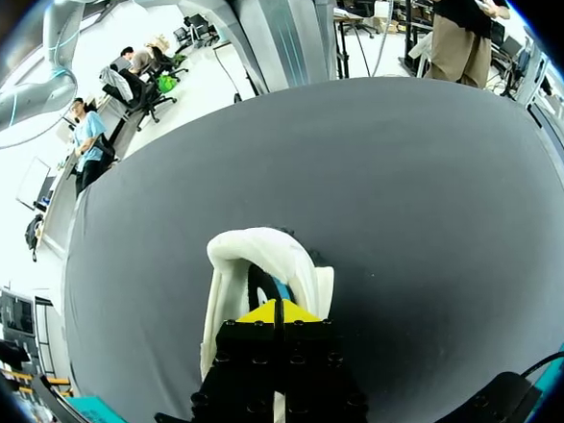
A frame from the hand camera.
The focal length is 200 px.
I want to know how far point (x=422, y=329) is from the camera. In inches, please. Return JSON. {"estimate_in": 5.6}
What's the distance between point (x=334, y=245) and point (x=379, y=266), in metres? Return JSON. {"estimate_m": 0.052}
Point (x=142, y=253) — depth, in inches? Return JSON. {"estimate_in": 10.6}
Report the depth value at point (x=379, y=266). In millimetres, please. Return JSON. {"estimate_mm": 182}
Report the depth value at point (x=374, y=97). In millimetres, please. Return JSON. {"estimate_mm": 285}
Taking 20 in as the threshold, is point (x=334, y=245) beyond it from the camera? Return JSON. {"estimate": false}
